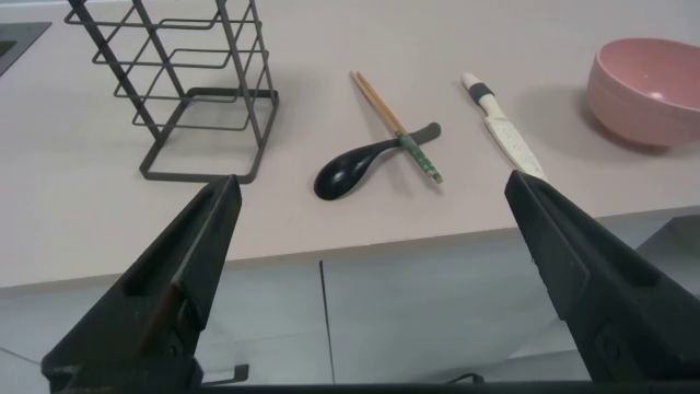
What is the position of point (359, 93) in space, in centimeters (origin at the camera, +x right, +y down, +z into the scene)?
(1.4, -14.5, 48.0)

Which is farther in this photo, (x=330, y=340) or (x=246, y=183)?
(x=330, y=340)

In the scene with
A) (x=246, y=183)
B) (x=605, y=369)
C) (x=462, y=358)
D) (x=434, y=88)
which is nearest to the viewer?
(x=605, y=369)

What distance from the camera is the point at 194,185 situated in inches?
14.27

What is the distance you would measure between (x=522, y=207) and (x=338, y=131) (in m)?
0.32

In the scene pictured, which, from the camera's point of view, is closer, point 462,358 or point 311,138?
point 311,138

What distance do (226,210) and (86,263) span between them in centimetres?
27.1

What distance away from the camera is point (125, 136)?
417 millimetres

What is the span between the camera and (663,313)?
0.229 ft

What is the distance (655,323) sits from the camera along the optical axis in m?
0.07

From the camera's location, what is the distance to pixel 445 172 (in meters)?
0.38

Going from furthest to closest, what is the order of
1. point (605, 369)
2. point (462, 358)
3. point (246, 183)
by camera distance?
1. point (462, 358)
2. point (246, 183)
3. point (605, 369)

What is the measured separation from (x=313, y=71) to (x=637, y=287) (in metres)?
0.50

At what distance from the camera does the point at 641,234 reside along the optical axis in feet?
1.41

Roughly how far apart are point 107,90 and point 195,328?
519mm

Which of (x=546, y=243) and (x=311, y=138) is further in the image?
(x=311, y=138)

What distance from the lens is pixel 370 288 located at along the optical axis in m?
0.42

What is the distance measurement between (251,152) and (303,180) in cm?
7.2

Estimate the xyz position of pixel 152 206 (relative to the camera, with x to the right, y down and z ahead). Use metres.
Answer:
(-0.188, 0.003, 0.346)

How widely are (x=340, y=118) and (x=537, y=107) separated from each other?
0.26 m

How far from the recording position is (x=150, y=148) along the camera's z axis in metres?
0.38

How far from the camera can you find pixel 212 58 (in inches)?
21.09

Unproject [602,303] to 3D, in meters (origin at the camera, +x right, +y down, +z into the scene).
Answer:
(0.057, 0.022, 0.080)
